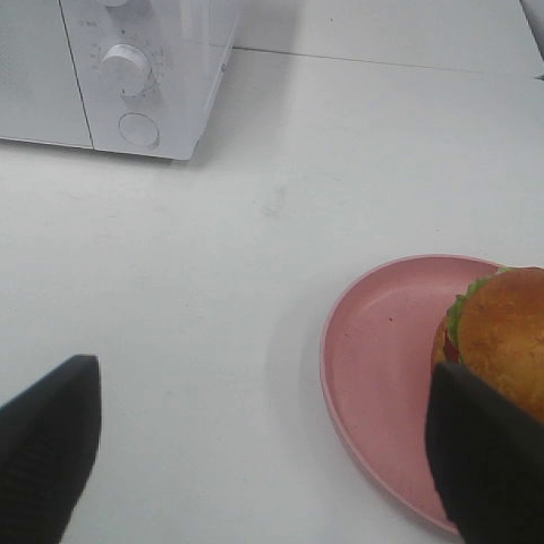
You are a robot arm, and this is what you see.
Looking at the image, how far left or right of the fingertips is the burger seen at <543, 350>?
Right: 14.7 centimetres
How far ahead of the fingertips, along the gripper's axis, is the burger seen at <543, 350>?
15.7 centimetres
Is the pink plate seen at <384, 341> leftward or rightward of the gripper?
Right
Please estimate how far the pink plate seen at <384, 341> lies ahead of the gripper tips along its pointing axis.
25.3 centimetres
